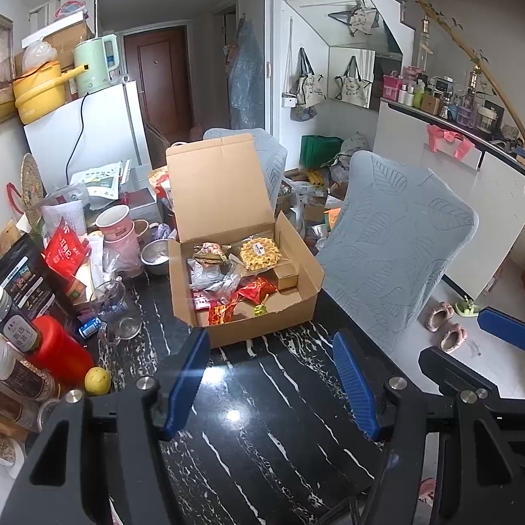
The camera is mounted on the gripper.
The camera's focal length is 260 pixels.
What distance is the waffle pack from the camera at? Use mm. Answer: 558 millimeters
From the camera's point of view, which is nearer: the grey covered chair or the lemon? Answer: the lemon
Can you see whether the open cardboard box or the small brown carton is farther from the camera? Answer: the small brown carton
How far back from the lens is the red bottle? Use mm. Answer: 322 millimeters
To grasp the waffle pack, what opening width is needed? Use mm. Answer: 85 millimeters
